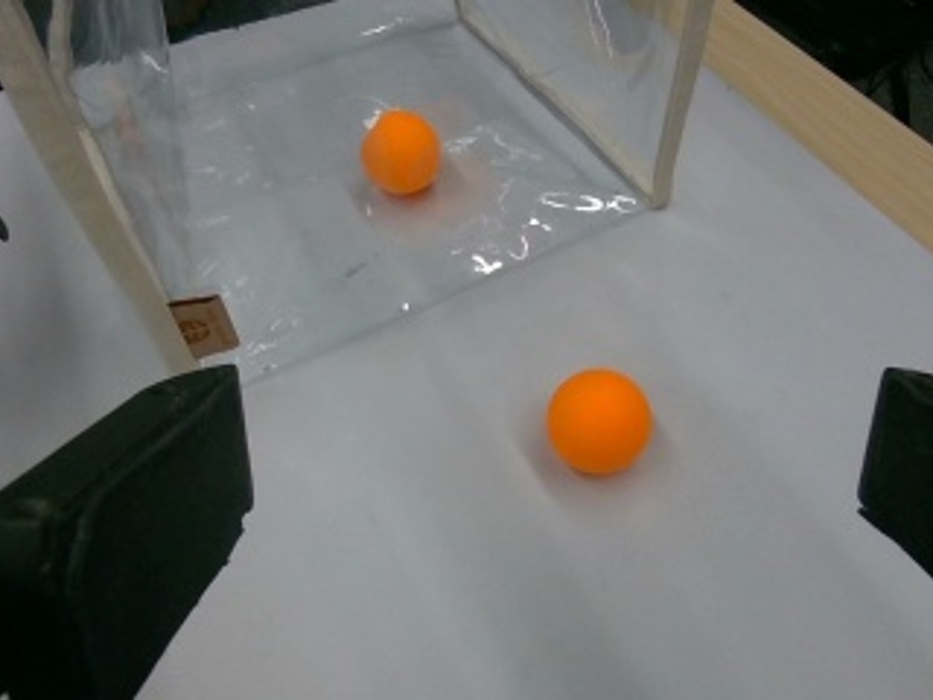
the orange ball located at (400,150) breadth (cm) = 3.7
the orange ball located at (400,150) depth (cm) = 30.5
